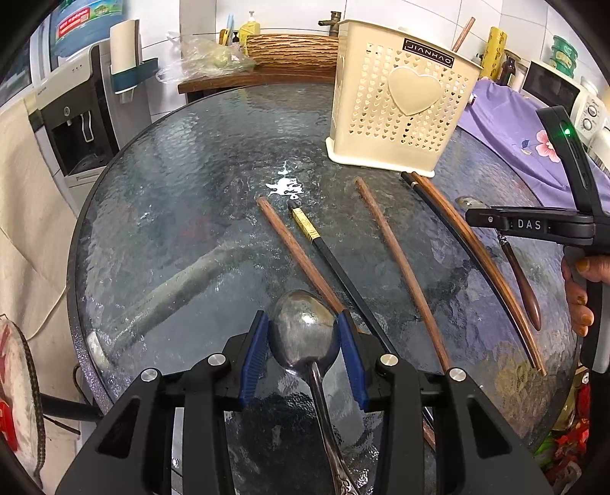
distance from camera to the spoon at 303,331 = 11.1 centimeters
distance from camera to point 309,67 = 58.4 centimeters
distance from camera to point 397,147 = 21.7 centimeters
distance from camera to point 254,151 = 24.3 centimeters
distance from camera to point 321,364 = 10.2 centimeters
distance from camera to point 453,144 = 34.7 centimeters
